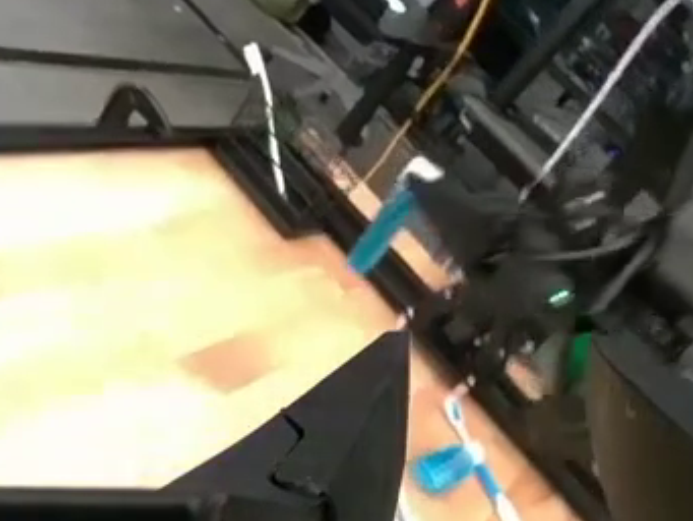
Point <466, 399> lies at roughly 75.9 cm from the camera.
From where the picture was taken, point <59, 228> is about 58.8 cm away.
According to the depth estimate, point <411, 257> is 91.2 cm from the camera.
